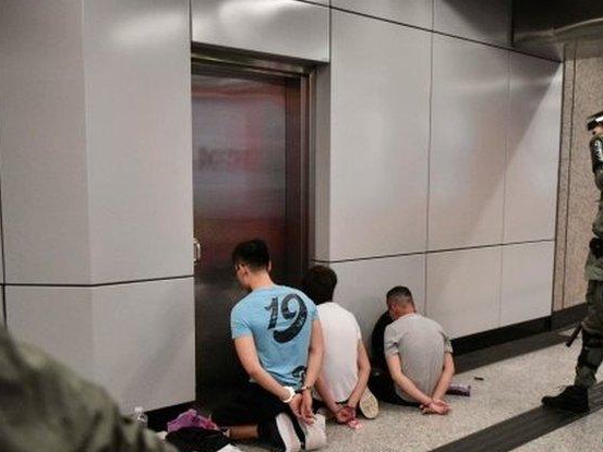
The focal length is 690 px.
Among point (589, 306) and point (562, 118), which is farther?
point (562, 118)

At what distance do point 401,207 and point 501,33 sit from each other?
1867 millimetres

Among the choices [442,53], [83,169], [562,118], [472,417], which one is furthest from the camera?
[562,118]

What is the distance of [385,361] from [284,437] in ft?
3.83

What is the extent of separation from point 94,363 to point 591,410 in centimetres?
311

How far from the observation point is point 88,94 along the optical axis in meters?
3.52

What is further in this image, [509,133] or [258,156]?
[509,133]

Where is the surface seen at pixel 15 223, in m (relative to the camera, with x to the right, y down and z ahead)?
(-1.46, -0.01, 3.59)

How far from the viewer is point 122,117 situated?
367 cm

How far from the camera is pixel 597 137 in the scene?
4.21 metres

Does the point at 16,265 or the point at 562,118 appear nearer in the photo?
the point at 16,265

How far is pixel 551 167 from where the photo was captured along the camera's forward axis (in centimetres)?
652

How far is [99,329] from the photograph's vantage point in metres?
3.64

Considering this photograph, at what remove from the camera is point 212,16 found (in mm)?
3981

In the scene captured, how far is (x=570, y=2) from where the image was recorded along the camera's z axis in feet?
18.3

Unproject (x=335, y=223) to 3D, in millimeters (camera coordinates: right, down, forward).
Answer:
(232, -13, 4674)

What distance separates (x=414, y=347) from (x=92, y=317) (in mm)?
1961

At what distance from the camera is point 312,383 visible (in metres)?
3.87

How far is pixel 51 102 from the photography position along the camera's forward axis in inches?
139

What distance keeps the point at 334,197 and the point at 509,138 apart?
2208 mm

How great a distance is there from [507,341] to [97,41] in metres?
4.47

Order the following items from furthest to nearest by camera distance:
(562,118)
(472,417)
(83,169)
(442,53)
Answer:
(562,118) → (442,53) → (472,417) → (83,169)

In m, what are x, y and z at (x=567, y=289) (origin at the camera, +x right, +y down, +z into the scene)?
(2.72, 0.65, 6.90)
